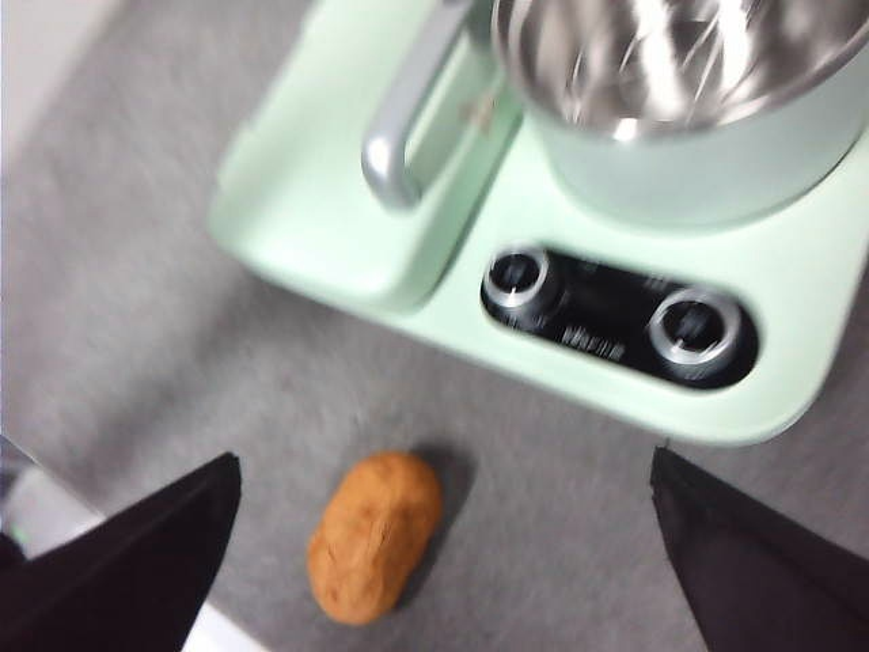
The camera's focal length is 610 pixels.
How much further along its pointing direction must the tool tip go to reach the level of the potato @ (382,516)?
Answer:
16 cm
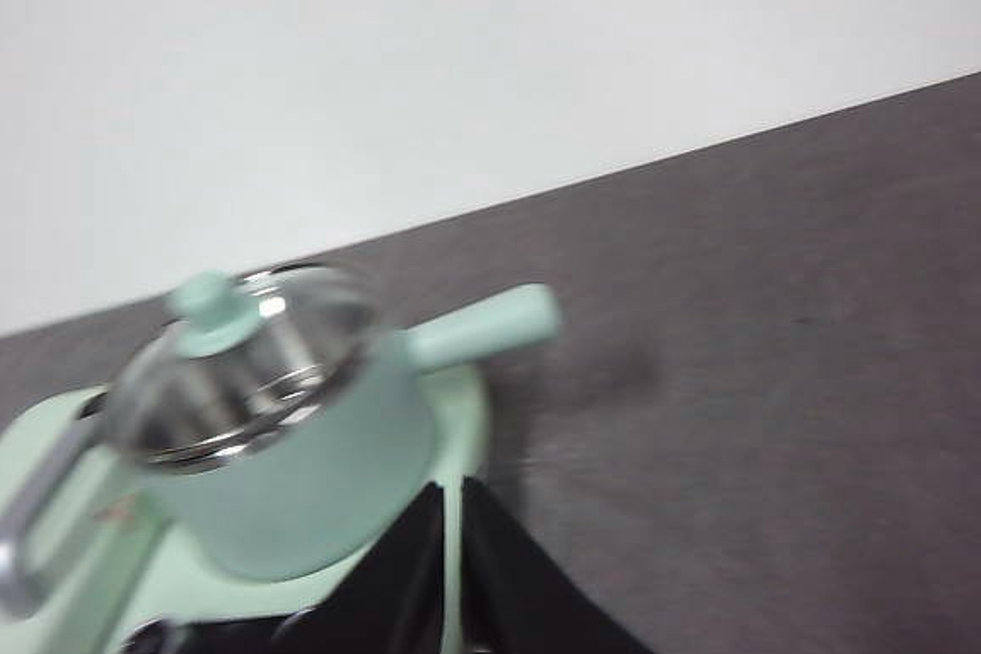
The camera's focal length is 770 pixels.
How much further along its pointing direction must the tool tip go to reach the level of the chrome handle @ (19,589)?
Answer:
19 cm
